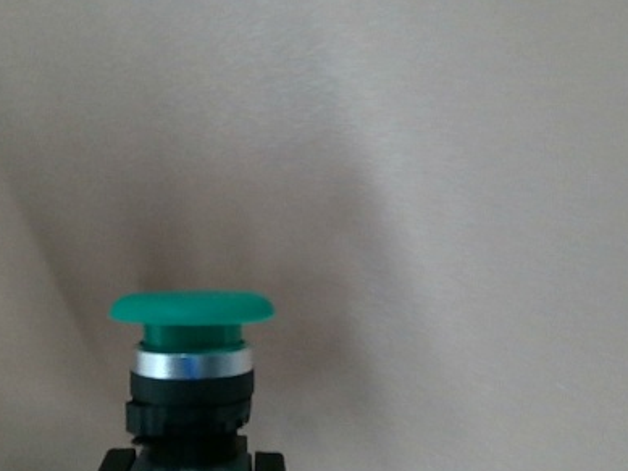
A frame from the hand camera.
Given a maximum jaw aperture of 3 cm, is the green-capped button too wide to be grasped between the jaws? No
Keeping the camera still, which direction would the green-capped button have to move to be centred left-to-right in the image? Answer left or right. Right
